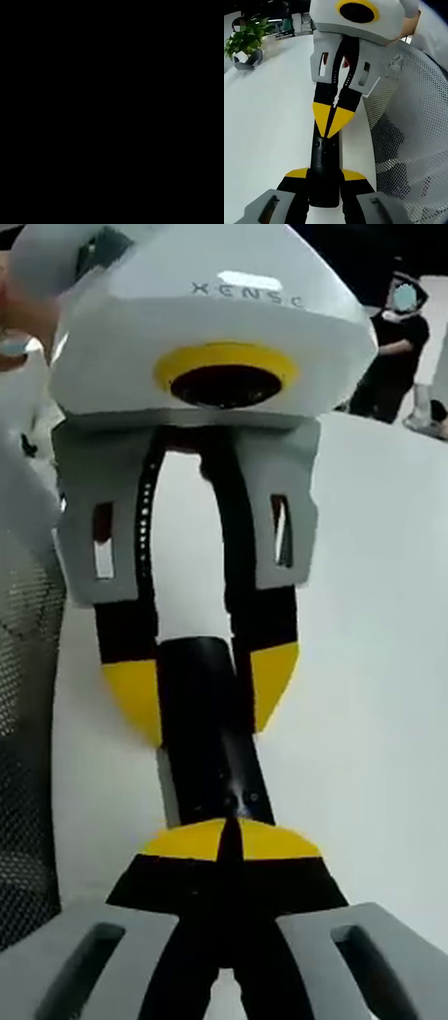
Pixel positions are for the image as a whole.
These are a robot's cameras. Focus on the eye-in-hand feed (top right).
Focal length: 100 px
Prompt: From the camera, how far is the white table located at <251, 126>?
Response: 14.7 cm

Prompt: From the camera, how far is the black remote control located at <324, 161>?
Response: 11.4 cm

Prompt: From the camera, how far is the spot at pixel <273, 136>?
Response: 14.2 cm

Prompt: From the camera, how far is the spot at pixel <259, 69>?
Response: 30.7 cm

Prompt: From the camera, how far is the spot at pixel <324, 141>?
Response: 13.2 cm

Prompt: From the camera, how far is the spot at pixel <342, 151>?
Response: 13.9 cm

